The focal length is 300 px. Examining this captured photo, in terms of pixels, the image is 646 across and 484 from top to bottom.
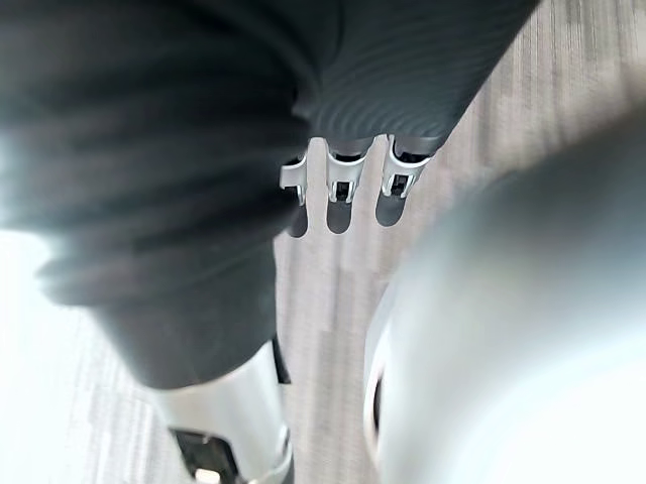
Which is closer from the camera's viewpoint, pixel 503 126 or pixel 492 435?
pixel 492 435

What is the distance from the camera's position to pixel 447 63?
6.5cm

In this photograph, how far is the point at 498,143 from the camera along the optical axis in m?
0.569

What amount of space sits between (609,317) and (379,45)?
169 millimetres

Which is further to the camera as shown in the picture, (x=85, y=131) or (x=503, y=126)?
(x=503, y=126)

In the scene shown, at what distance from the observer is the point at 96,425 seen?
2.998 feet

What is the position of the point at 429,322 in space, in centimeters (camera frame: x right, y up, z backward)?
(7.1, -4.2, -18.9)

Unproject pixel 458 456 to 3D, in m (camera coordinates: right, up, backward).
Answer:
(0.078, -0.110, -0.166)

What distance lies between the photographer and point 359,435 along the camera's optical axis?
1.895 ft

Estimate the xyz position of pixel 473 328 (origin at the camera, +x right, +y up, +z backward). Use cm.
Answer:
(9.0, -4.2, -17.2)

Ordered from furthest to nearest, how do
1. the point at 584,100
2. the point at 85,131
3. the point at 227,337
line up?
the point at 584,100, the point at 227,337, the point at 85,131

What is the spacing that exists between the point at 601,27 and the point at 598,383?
2.393 feet

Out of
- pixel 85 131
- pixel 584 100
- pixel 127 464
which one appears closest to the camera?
pixel 85 131

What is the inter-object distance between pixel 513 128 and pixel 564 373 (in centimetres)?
55.9

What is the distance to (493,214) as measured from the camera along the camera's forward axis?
7.50 inches

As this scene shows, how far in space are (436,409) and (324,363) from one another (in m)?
0.480

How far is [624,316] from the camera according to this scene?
0.141 metres

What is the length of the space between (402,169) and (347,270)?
20.14 inches

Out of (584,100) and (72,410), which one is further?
(72,410)

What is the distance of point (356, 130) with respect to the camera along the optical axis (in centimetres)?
8.5

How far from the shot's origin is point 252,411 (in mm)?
75

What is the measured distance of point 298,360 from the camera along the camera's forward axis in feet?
2.155
